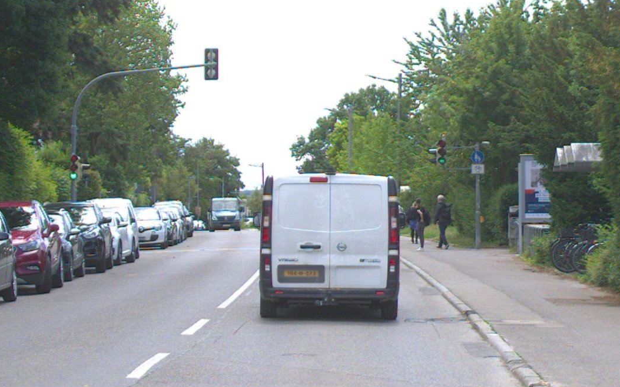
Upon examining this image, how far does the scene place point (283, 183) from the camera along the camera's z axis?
2559 cm

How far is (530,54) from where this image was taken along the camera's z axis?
68.2 m

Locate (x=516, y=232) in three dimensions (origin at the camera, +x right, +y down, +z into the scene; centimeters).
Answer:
(705, 133, 6867)

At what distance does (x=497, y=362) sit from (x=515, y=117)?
160ft

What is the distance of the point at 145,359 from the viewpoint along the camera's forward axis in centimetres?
1972

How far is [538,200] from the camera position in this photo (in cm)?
5951

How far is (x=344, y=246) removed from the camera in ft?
84.1

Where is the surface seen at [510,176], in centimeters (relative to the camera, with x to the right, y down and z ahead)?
(699, -58, 7008)

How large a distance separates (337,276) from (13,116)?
29853 mm

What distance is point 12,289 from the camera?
3018cm

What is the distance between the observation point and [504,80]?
68.4 meters

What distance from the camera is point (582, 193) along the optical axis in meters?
47.9

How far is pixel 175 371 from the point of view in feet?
59.5

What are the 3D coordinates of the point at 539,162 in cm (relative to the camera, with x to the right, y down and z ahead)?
(679, -91, 5951)

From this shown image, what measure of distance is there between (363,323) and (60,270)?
1029cm
